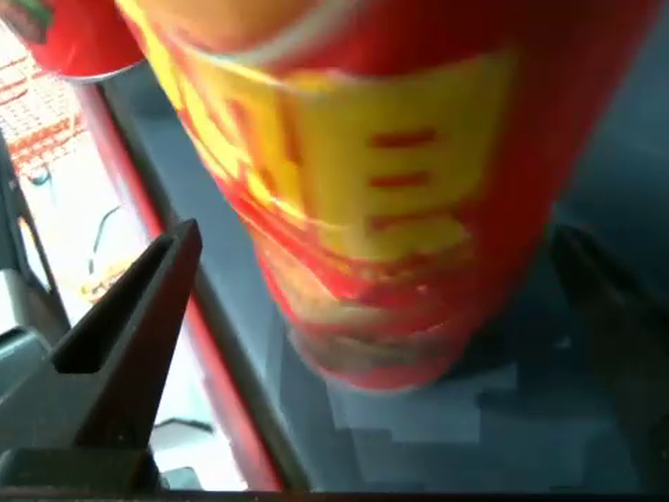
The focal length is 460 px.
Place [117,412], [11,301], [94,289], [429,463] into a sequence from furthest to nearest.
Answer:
[94,289] → [11,301] → [429,463] → [117,412]

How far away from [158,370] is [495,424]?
111 millimetres

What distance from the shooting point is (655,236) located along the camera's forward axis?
0.179 m

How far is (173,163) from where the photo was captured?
21.8 centimetres

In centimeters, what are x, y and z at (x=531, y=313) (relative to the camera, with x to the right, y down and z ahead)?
(7.2, 2.3, 16.4)

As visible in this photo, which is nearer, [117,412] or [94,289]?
[117,412]

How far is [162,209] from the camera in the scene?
203 millimetres

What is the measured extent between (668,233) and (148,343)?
0.194 m

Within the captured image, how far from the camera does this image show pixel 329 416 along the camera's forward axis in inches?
6.30

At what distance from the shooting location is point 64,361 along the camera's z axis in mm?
78

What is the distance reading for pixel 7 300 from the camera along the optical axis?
0.318 meters

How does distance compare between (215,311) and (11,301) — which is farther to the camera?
(11,301)

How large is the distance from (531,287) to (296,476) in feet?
0.351

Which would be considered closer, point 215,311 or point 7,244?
point 215,311

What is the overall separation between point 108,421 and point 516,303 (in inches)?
5.47

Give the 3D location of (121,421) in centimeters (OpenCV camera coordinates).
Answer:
(-3.6, 2.9, 7.8)

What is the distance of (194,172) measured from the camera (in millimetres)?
215

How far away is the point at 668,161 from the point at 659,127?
19 millimetres

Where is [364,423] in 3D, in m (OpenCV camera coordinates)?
(0.010, 0.060, 0.158)

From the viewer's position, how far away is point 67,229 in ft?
4.256

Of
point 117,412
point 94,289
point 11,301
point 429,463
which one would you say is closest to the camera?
point 117,412

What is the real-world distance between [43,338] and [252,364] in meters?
0.224

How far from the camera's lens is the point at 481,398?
0.155m
